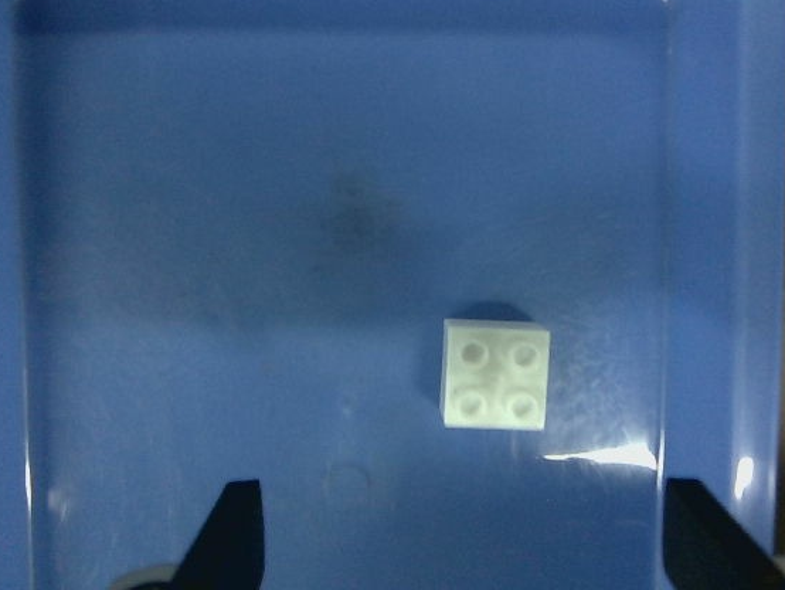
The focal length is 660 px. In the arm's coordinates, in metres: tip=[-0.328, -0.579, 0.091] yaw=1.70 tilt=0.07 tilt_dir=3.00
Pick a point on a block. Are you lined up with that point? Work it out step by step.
Block: at (493, 359)
Spot straight below the gripper: (445, 403)
Gap right in the image: about 0.017 m
Gap up in the image: about 0.016 m
Image right, in the arm's axes = (cos(yaw), sin(yaw)) = (cos(1.70), sin(1.70)) = (-0.129, 0.992)
Image up, in the arm's axes = (-sin(yaw), cos(yaw)) = (-0.992, -0.129)
Move = gap right * image right + gap up * image up = 0.017 * (-0.129, 0.992) + 0.016 * (-0.992, -0.129) = (-0.018, 0.015) m
New position = tip + move = (-0.328, -0.579) + (-0.018, 0.015) = (-0.346, -0.564) m
Distance to move = sqrt((-0.018)^2 + 0.015^2) = 0.023 m
Lined up (within 0.02 m)? 0.023 >= 0.02, so no
